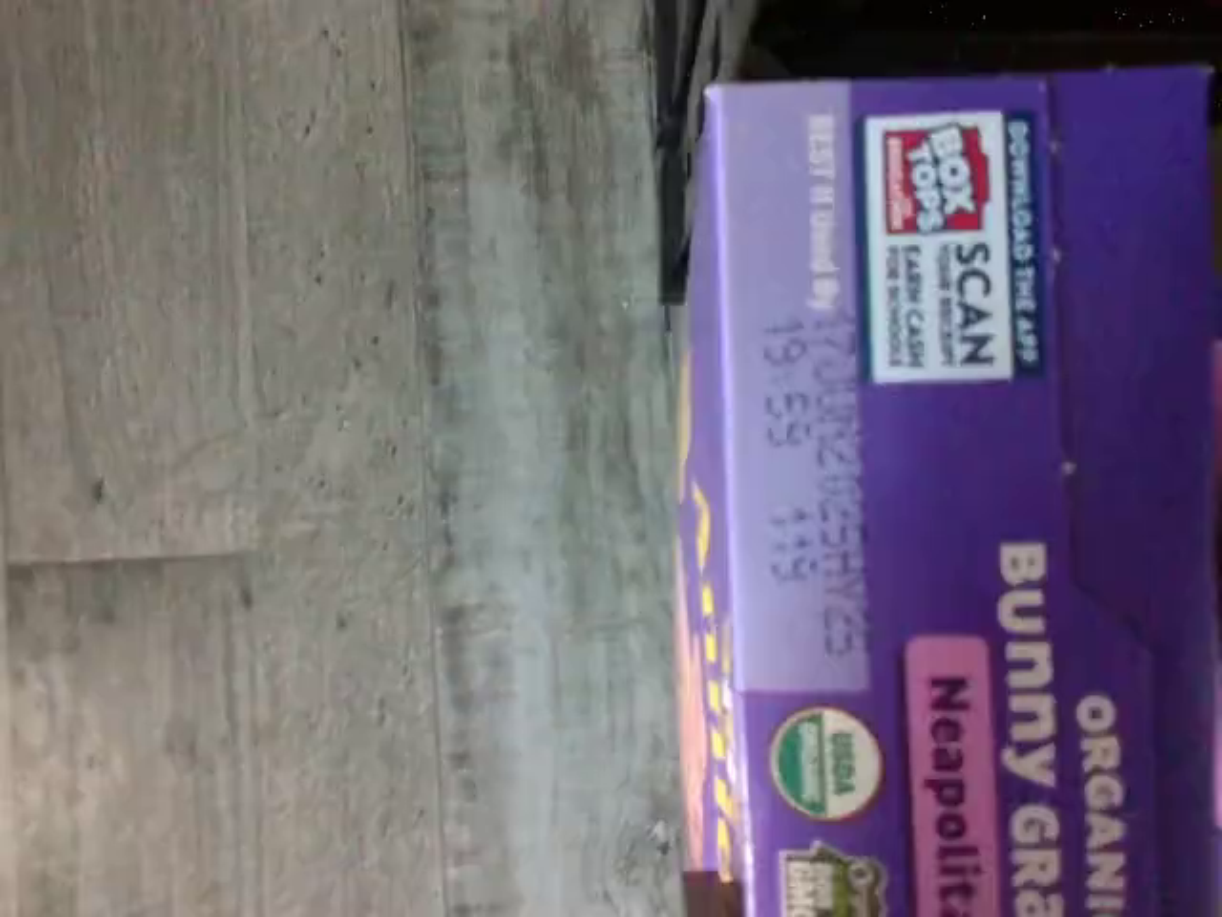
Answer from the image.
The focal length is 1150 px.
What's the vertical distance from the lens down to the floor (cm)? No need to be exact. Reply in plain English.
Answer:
It's 40 centimetres up.
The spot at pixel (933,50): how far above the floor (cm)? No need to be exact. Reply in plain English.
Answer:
Its height is 13 centimetres.
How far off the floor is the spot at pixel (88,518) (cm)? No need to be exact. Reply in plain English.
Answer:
Its height is 0 centimetres.
